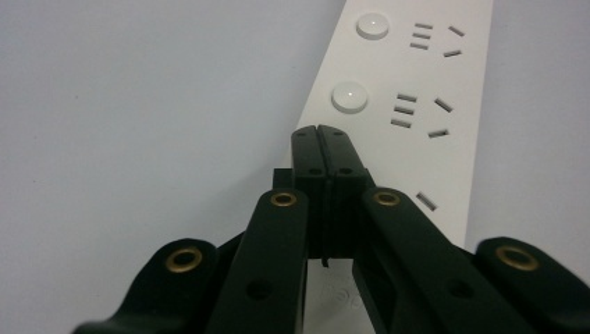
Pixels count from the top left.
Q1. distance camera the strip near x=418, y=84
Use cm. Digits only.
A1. 13.1

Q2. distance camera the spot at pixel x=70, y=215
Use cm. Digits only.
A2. 15.0

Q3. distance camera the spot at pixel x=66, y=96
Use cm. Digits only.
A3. 18.5

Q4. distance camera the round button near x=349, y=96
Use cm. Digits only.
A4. 13.0

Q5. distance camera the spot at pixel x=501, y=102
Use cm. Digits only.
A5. 15.7

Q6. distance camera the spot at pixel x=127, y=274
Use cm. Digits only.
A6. 13.5

